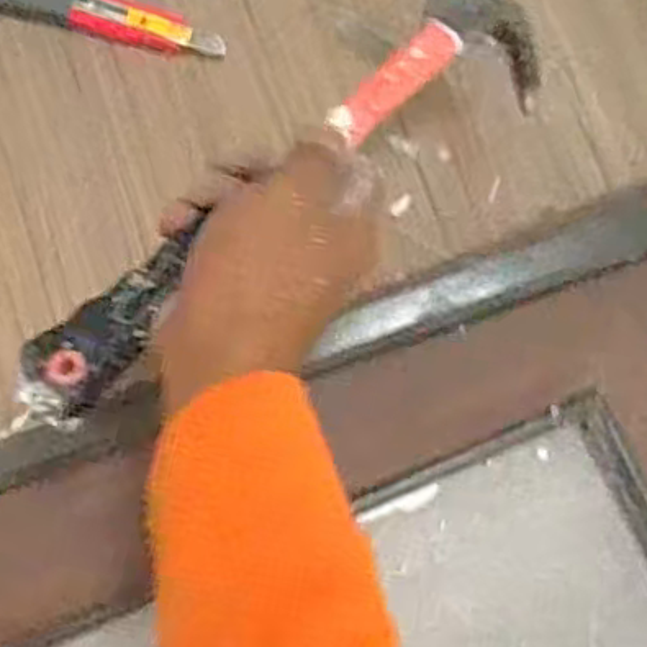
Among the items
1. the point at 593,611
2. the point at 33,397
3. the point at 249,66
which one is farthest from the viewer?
the point at 249,66

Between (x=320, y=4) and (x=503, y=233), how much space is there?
16.4 centimetres

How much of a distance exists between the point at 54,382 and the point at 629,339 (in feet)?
0.991

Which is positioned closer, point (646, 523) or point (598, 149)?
point (646, 523)

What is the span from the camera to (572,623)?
48.7 cm

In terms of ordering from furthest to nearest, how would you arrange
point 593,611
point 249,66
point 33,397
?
point 249,66 → point 593,611 → point 33,397

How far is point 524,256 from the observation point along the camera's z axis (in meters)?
0.494

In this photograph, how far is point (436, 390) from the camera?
0.552 metres

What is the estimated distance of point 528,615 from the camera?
486mm

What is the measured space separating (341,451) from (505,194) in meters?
0.174

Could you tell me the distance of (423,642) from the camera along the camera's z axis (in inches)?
18.89

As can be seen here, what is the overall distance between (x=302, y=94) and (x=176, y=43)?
74 mm

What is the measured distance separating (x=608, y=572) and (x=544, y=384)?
3.83 inches

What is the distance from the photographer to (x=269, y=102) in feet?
1.746

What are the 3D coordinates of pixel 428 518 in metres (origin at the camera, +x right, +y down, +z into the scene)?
(0.051, 0.096, 0.489)

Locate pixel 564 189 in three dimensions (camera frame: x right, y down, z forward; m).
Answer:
(0.127, -0.072, 0.534)

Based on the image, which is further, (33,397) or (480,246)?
(480,246)

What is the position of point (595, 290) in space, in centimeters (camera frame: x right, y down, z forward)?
(13.7, -1.7, 51.0)

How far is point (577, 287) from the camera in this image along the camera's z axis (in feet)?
1.670

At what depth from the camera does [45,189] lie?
20.07 inches

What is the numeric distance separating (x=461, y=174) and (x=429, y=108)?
0.132 ft

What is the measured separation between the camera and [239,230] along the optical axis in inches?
13.83

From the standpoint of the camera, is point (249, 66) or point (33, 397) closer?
point (33, 397)
